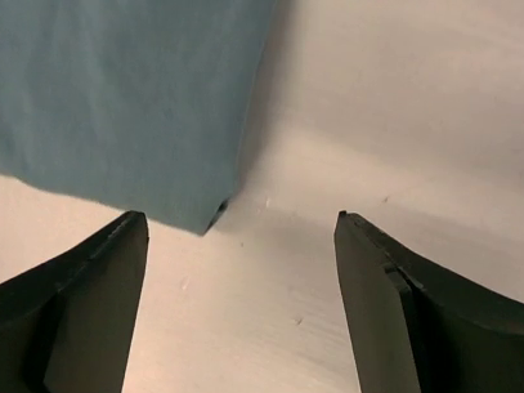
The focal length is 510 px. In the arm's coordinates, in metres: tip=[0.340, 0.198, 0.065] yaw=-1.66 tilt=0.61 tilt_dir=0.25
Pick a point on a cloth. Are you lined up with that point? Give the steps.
Cloth: pixel (53, 12)
Where the gripper would land, going straight down: (275, 164)
Offset right in the image ~ -0.091 m
Offset up in the image ~ 0.060 m
Image right, in the arm's axes = (cos(yaw), sin(yaw)) = (cos(-1.66), sin(-1.66)) = (-0.089, -0.996)
Image up, in the arm's axes = (-sin(yaw), cos(yaw)) = (0.996, -0.089)
Move = offset right * image right + offset up * image up = -0.091 * (-0.089, -0.996) + 0.060 * (0.996, -0.089) = (0.068, 0.085) m
New position = tip + move = (0.340, 0.198) + (0.068, 0.085) = (0.408, 0.283) m
Length of the move = sqrt(0.068**2 + 0.085**2) = 0.109 m
Lined up (within 0.02 m)? 0.109 >= 0.02, so no
